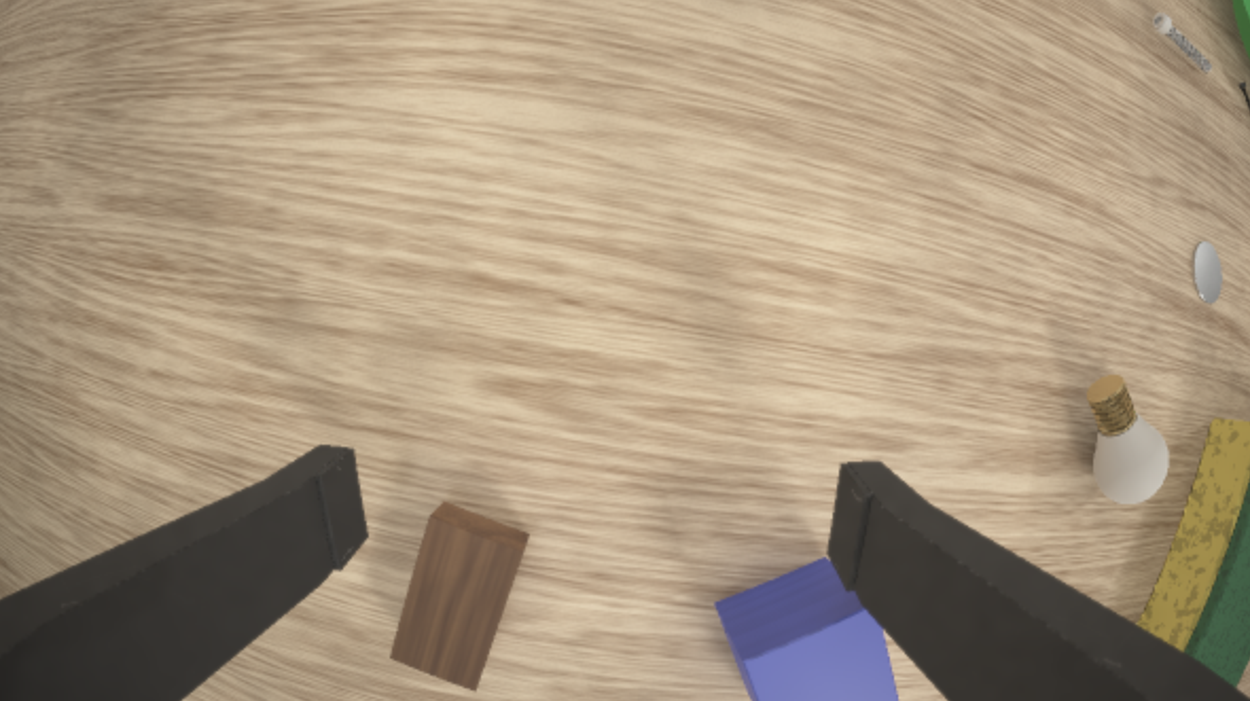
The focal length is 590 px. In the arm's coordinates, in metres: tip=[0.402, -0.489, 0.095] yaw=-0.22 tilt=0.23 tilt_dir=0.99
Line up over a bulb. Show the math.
Bulb: pixel (1126, 445)
Spot straight below the gripper: (590, 480)
Offset right in the image ~ 0.156 m
Offset up in the image ~ 0.003 m
Image right, in the arm's axes = (cos(yaw), sin(yaw)) = (cos(-0.22), sin(-0.22)) = (0.976, -0.218)
Image up, in the arm's axes = (-sin(yaw), cos(yaw)) = (0.218, 0.976)
Move = offset right * image right + offset up * image up = 0.156 * (0.976, -0.218) + 0.003 * (0.218, 0.976) = (0.153, -0.031) m
Target = tip + move = (0.402, -0.489) + (0.153, -0.031) = (0.555, -0.520) m
Distance to move = sqrt(0.153**2 + (-0.031)**2) = 0.156 m
Lined up before moving (within 0.02 m)? 0.156 >= 0.02, so no
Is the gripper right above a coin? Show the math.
Coin: pixel (1206, 272)
Spot straight below the gripper: (590, 480)
Offset right in the image ~ 0.239 m
Offset up in the image ~ 0.063 m
Image right, in the arm's axes = (cos(yaw), sin(yaw)) = (cos(-0.22), sin(-0.22)) = (0.976, -0.218)
Image up, in the arm's axes = (-sin(yaw), cos(yaw)) = (0.218, 0.976)
Move = offset right * image right + offset up * image up = 0.239 * (0.976, -0.218) + 0.063 * (0.218, 0.976) = (0.247, 0.009) m
Target = tip + move = (0.402, -0.489) + (0.247, 0.009) = (0.649, -0.480) m
Distance to move = sqrt(0.247**2 + 0.009**2) = 0.247 m
Lined up (within 0.02 m)? 0.247 >= 0.02, so no
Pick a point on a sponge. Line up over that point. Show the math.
Sponge: pixel (1231, 545)
Spot straight below the gripper: (590, 480)
Offset right in the image ~ 0.226 m
Offset up in the image ~ -0.040 m
Image right, in the arm's axes = (cos(yaw), sin(yaw)) = (cos(-0.22), sin(-0.22)) = (0.976, -0.218)
Image up, in the arm's axes = (-sin(yaw), cos(yaw)) = (0.218, 0.976)
Move = offset right * image right + offset up * image up = 0.226 * (0.976, -0.218) + (-0.040) * (0.218, 0.976) = (0.212, -0.088) m
Target = tip + move = (0.402, -0.489) + (0.212, -0.088) = (0.614, -0.577) m
Distance to move = sqrt(0.212**2 + (-0.088)**2) = 0.230 m
Lined up before moving (within 0.02 m)? 0.230 >= 0.02, so no
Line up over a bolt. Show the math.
Bolt: pixel (1179, 41)
Spot straight below the gripper: (590, 480)
Offset right in the image ~ 0.246 m
Offset up in the image ~ 0.167 m
Image right, in the arm's axes = (cos(yaw), sin(yaw)) = (cos(-0.22), sin(-0.22)) = (0.976, -0.218)
Image up, in the arm's axes = (-sin(yaw), cos(yaw)) = (0.218, 0.976)
Move = offset right * image right + offset up * image up = 0.246 * (0.976, -0.218) + 0.167 * (0.218, 0.976) = (0.277, 0.109) m
Target = tip + move = (0.402, -0.489) + (0.277, 0.109) = (0.679, -0.380) m
Distance to move = sqrt(0.277**2 + 0.109**2) = 0.298 m
Lined up before moving (within 0.02 m)? 0.298 >= 0.02, so no
